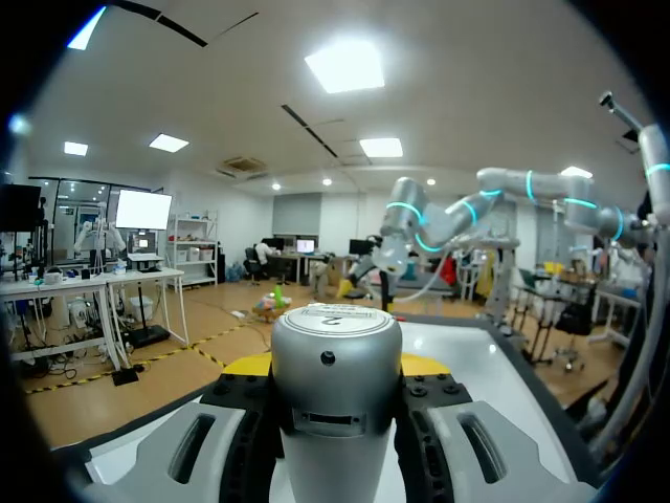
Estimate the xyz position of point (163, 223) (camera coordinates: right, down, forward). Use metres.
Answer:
(-1.765, -0.353, 1.686)

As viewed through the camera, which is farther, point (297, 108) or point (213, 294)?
point (213, 294)

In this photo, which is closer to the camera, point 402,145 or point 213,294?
point 402,145

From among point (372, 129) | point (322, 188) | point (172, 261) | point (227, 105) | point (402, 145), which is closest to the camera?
point (227, 105)

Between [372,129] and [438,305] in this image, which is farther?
[372,129]

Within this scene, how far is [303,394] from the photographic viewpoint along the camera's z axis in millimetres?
66

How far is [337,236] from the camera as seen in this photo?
527.0 centimetres

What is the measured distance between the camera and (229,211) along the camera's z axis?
4850 millimetres

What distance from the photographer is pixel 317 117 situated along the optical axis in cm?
240.2

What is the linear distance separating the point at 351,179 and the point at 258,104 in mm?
2861

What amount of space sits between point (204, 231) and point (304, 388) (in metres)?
5.436

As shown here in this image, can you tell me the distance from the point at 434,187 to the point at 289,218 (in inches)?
142.70

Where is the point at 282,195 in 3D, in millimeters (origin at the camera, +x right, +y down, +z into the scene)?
(-1533, -1680, 5566)

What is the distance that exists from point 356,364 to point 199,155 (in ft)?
14.736

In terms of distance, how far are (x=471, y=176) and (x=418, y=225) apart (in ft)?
13.377

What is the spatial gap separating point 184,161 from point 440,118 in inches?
176.03

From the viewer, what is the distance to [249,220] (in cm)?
533.2

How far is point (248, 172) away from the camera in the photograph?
4348 mm

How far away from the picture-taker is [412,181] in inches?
23.87

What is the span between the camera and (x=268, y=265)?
5.245 meters

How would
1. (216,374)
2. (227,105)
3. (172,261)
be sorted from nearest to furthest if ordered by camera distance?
1. (216,374)
2. (227,105)
3. (172,261)

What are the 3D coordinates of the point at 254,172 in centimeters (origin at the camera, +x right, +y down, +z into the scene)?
(-187.7, -190.8, 437.6)

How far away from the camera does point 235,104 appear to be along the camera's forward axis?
1.921m
